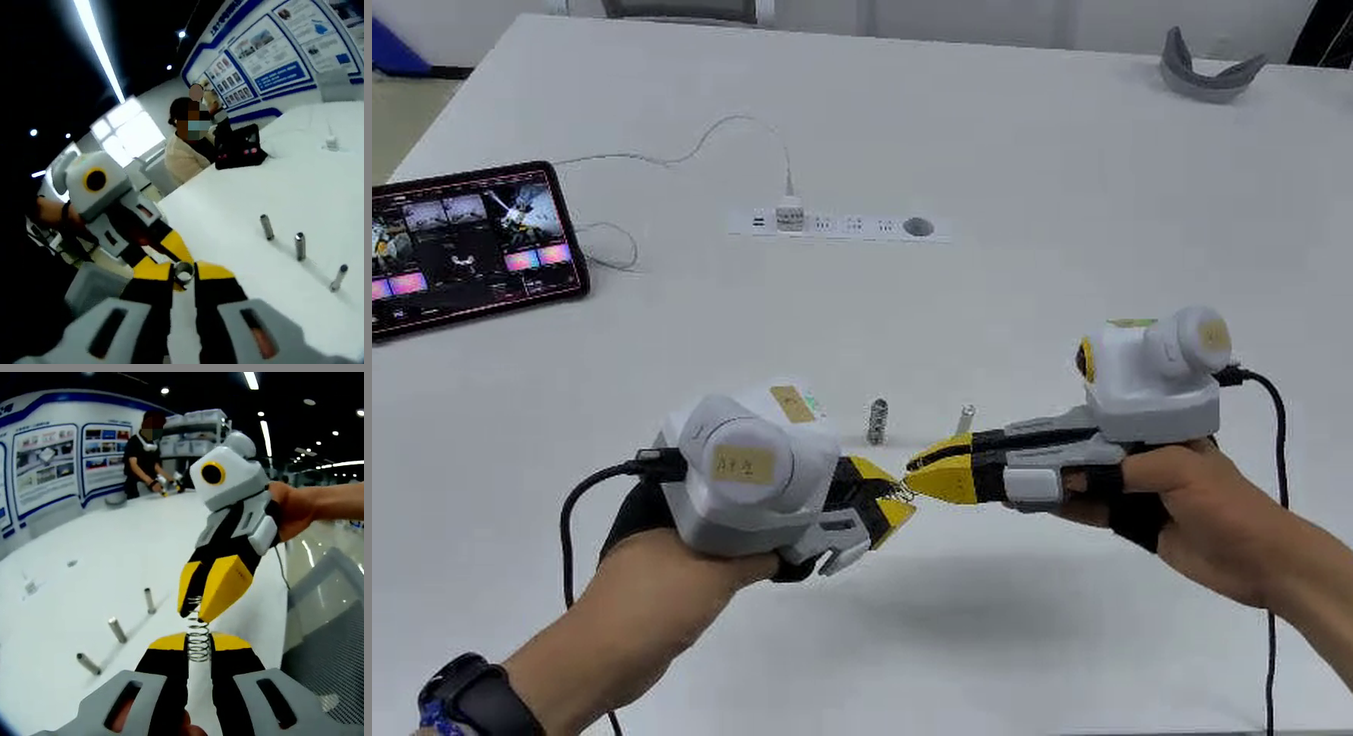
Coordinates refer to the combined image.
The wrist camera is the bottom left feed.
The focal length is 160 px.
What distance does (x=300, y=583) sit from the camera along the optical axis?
0.964 ft

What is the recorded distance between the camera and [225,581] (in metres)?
0.102

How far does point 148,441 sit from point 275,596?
155.2 centimetres

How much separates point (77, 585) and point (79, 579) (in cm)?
2.5

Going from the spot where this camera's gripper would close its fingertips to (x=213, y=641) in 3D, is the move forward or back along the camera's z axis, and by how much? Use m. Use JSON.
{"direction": "back", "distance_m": 0.026}

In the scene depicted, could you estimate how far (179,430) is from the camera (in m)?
2.162

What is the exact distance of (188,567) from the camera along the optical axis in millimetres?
141

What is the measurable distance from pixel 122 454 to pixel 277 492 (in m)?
2.718

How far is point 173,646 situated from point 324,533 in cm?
409.2

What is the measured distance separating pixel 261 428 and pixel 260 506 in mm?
6039

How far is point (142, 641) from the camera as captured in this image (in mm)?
234

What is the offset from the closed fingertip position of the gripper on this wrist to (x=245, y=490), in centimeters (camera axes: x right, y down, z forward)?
(5.0, -12.6, 2.9)

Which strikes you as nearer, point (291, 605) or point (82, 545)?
point (291, 605)

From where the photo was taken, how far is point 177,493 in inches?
57.91

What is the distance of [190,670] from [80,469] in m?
2.393

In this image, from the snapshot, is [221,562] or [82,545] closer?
[221,562]

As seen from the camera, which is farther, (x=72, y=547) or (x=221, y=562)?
(x=72, y=547)

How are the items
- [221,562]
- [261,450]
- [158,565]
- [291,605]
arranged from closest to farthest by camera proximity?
[221,562]
[291,605]
[158,565]
[261,450]

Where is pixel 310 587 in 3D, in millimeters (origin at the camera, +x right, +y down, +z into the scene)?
(279, 73, 263)

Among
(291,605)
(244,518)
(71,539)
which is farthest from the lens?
(71,539)

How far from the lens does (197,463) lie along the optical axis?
0.500 ft

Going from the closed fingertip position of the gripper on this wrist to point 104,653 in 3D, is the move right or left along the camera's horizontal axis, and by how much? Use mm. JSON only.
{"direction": "left", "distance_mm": 144}

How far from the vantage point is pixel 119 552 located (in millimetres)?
492

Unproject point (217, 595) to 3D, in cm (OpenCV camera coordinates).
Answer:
(2.3, 2.7, 10.0)

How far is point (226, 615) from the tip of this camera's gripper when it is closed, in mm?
189

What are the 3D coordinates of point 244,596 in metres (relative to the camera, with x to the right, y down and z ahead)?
(0.133, 0.092, 0.318)

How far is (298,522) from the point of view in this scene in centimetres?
16.5
